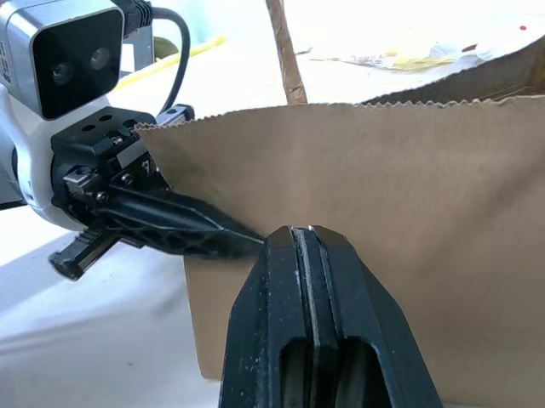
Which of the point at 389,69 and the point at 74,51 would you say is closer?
the point at 74,51

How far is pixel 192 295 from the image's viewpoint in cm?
14.0

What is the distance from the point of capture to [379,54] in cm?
45.1

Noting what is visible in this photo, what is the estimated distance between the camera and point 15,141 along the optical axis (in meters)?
0.145

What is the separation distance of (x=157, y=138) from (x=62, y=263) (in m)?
0.077

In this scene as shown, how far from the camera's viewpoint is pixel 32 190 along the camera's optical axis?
0.152 m

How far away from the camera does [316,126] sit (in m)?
0.096

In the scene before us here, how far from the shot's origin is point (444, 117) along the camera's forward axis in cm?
8.1

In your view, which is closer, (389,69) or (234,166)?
(234,166)

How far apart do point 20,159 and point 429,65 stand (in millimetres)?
442

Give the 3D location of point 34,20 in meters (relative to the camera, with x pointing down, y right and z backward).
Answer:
(-0.060, -0.076, -0.107)

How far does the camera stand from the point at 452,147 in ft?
0.277

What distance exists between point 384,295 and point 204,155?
0.243 feet

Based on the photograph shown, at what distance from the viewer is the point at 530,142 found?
79 millimetres

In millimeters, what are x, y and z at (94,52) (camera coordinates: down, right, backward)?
(-60, -68, -129)

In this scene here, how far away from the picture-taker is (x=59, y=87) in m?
0.128

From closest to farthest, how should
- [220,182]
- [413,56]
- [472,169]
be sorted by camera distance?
[472,169], [220,182], [413,56]

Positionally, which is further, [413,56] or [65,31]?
[413,56]

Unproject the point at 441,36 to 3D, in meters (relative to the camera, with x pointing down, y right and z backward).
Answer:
(-0.206, 0.212, -0.401)

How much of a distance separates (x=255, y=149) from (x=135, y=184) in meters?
0.071

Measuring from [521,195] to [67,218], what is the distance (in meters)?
0.183

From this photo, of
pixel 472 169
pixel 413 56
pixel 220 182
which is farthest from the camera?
pixel 413 56
